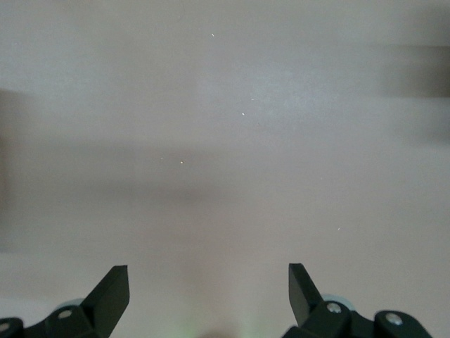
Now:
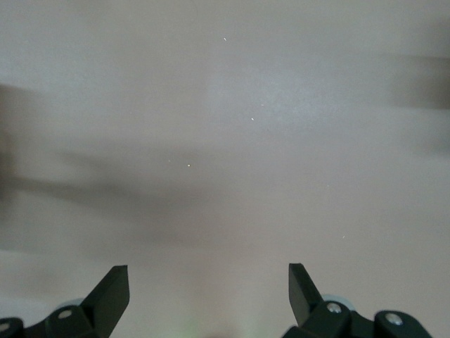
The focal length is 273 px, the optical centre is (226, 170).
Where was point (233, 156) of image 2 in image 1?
[225, 152]
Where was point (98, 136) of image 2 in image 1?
[90, 137]
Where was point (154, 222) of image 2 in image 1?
[149, 220]
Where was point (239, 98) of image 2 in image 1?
[229, 94]
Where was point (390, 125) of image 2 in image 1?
[381, 116]
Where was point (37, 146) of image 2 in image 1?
[30, 148]
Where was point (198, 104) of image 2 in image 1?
[188, 101]
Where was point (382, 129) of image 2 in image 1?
[373, 119]
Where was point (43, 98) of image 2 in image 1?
[34, 100]
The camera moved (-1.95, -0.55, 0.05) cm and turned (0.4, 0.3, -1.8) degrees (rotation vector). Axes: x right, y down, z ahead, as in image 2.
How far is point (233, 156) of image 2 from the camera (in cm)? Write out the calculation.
In image 1: (225, 152)
Lens distortion: small
Without the rotation = (225, 152) rotated by (-0.4, -0.3, 1.8) degrees = (224, 154)
Disparity in x = 224 - 233 = -9 px, too small to triangulate
Estimated depth ~ 60.5 cm
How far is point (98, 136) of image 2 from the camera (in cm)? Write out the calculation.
In image 1: (90, 137)
Lens distortion: small
Without the rotation = (90, 137) rotated by (-0.4, -0.3, 1.8) degrees = (89, 135)
Disparity in x = 89 - 98 = -9 px, too small to triangulate
Estimated depth ~ 60.7 cm
